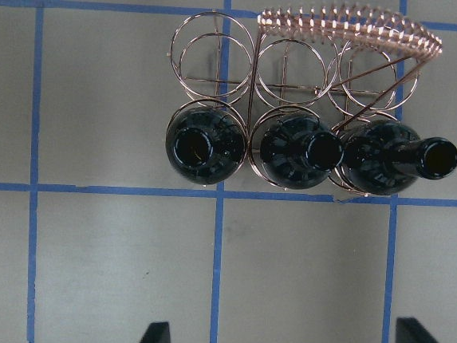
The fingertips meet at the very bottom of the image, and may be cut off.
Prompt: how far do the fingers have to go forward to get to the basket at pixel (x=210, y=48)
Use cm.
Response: 34.9

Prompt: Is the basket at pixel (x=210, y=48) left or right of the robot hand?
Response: left

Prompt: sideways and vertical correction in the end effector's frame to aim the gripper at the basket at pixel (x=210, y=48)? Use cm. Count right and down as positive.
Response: [-6.9, -21.7]

